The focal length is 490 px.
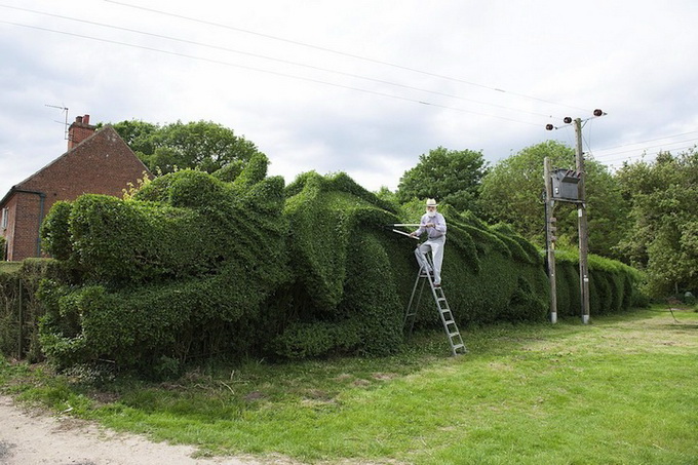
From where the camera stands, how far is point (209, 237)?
745 cm

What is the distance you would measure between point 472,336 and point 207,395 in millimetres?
7670

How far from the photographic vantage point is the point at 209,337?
314 inches

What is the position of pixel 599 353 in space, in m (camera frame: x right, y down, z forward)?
(5.37, 2.59, 10.41)

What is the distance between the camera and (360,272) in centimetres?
952

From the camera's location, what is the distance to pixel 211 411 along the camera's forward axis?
5871 millimetres

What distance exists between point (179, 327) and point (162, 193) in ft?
7.76

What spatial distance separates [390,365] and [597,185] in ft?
104

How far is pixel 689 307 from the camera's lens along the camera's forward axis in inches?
1123

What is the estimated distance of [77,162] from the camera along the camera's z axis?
84.2ft

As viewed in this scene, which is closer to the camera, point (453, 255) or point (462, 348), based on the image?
point (462, 348)

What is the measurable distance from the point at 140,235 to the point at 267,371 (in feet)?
9.73

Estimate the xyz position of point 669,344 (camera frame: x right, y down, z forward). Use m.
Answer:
(8.10, 2.83, 12.27)

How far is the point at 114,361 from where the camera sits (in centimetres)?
717

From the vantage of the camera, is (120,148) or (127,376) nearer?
(127,376)

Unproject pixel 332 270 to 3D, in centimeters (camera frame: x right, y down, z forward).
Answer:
(-31, 69, 877)

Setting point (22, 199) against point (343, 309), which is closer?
point (343, 309)

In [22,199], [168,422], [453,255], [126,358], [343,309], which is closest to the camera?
[168,422]

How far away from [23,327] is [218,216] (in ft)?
14.8

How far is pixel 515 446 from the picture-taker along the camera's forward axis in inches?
188

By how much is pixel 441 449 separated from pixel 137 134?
124 feet

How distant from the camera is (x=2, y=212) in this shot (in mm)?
27828

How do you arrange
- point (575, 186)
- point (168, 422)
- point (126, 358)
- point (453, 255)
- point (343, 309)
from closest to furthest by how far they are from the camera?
1. point (168, 422)
2. point (126, 358)
3. point (343, 309)
4. point (453, 255)
5. point (575, 186)
